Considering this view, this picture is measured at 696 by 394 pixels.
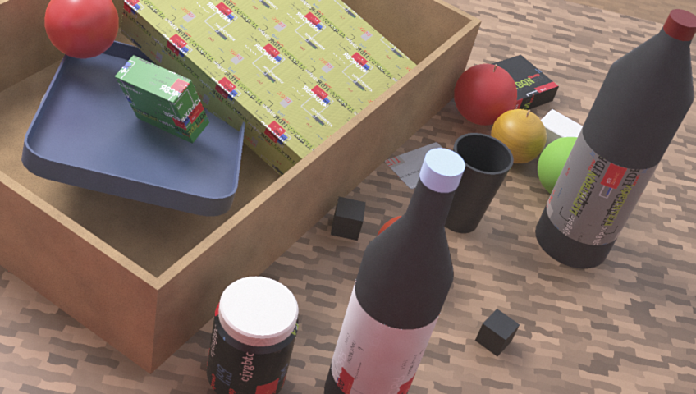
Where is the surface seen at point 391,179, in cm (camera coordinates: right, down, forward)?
(5.2, -2.1, 113.8)

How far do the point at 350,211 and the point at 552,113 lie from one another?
346mm

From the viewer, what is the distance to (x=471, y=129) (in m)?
1.24

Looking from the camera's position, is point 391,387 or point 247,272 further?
point 247,272

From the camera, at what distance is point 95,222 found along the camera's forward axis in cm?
99.7

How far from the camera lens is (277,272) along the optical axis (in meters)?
1.00

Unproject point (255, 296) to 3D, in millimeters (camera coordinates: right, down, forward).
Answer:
(-80, 87, 835)

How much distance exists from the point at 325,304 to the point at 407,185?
0.22 m

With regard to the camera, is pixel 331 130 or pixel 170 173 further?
pixel 331 130

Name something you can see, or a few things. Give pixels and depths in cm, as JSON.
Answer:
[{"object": "cube", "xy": [496, 332], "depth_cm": 95.9}, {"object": "cup", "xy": [477, 181], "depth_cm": 102.8}]

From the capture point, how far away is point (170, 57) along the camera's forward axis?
42.80 inches

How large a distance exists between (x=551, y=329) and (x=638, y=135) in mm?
224

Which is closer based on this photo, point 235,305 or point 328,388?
point 235,305

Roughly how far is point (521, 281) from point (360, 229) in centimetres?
18.8

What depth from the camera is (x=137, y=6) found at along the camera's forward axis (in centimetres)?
107.6

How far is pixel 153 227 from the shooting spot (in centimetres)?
100.7

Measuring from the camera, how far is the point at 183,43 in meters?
1.07

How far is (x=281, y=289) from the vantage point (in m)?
0.85
